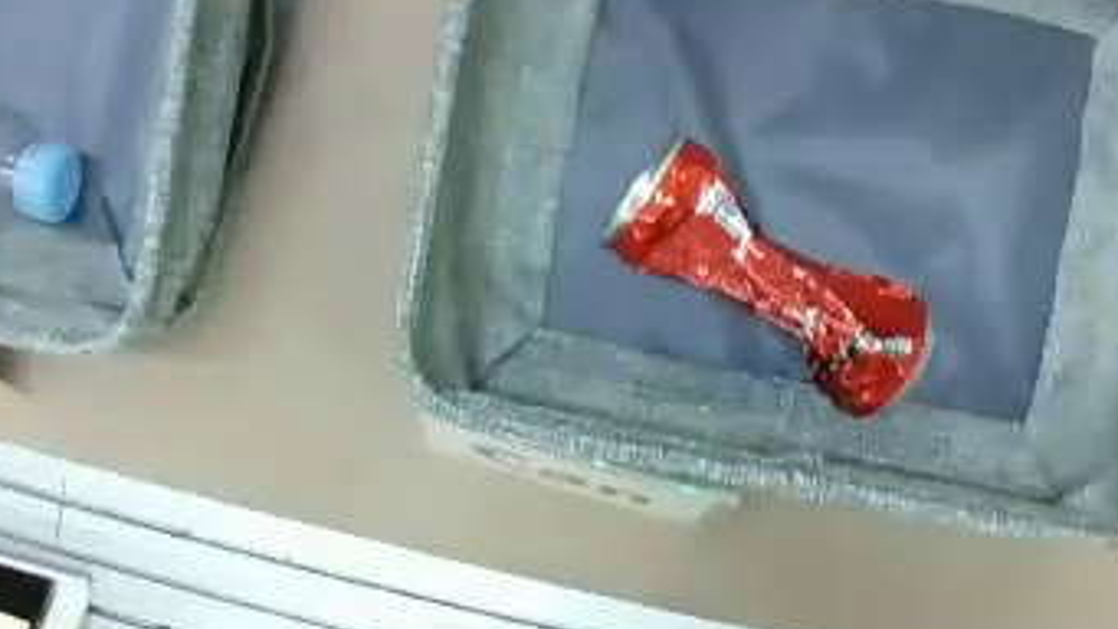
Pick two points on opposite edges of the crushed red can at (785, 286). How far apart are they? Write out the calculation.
True size ≈ 12.4 cm
Opposite edges: (633, 181), (916, 376)
Apparent size = √((916 - 633)² + (376 - 181)²) = 344 px
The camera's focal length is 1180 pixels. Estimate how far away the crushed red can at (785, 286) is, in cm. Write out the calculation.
Depth = focal length · true size / apparent size = 1180 · 12.4 / 344 = 42.5 cm
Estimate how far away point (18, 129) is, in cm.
47.7
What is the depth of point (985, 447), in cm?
44.8
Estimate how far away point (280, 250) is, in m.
0.48
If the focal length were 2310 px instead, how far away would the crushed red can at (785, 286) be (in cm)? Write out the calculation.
Depth = focal length · true size / apparent size = 2310 · 12.4 / 344 = 83.3 cm
